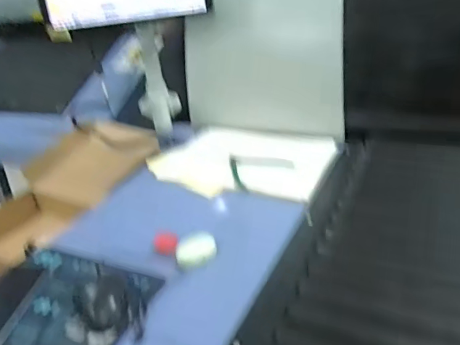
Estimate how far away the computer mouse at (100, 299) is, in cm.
59.1
